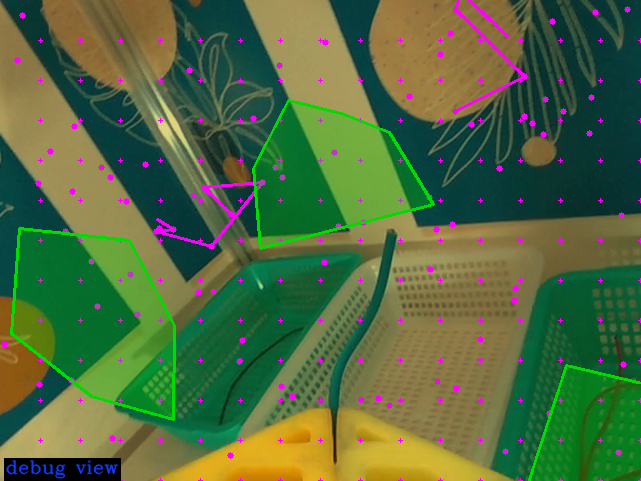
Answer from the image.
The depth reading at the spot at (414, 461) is 7.1 centimeters.
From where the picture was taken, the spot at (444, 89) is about 57.4 centimeters away.
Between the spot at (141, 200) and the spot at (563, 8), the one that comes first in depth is the spot at (563, 8).
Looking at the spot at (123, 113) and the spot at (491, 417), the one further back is the spot at (123, 113).
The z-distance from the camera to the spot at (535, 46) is 49.3 centimeters.
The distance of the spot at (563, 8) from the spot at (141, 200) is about 67.1 centimeters.
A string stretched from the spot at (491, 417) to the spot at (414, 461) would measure 38.8 centimeters.
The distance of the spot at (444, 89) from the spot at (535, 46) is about 10.8 centimeters.
